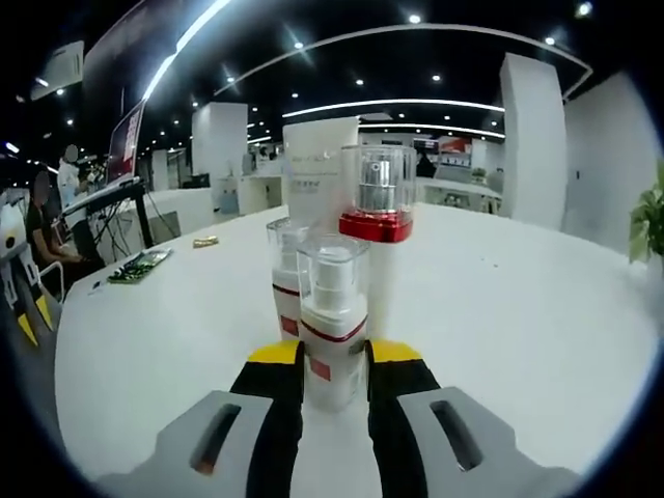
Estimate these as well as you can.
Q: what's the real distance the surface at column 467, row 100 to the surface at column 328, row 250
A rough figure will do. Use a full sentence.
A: The 3D distance between the surface at column 467, row 100 and the surface at column 328, row 250 comes to 527 cm.
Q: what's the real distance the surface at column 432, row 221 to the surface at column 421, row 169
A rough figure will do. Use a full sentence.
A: The 3D distance between the surface at column 432, row 221 and the surface at column 421, row 169 comes to 298 cm.
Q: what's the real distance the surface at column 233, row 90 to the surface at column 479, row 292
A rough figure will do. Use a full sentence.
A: The 3D distance between the surface at column 233, row 90 and the surface at column 479, row 292 comes to 513 cm.
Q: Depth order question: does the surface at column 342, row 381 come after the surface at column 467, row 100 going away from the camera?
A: No.
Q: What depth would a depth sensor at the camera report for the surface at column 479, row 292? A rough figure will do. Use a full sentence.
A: Seen from the camera, the surface at column 479, row 292 lies at a depth of 25 cm.
